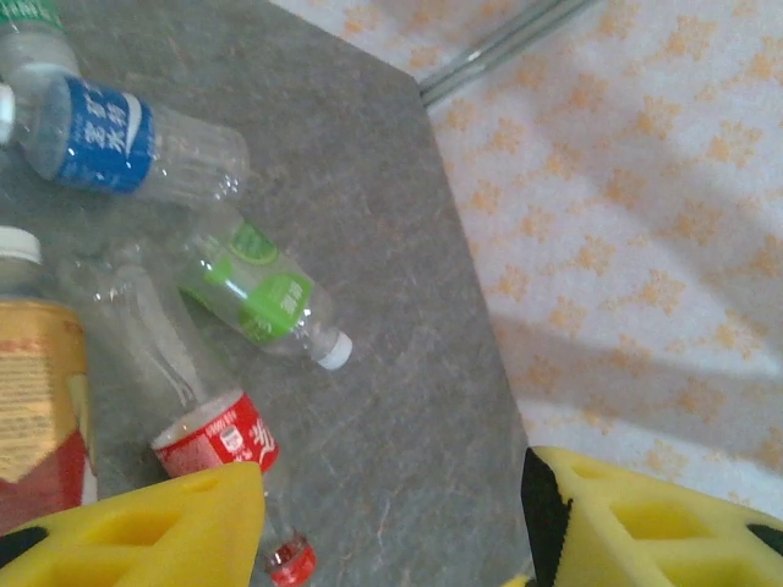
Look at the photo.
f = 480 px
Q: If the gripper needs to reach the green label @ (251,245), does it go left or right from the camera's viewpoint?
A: Left.
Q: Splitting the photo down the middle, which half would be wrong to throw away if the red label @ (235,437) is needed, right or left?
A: Left.
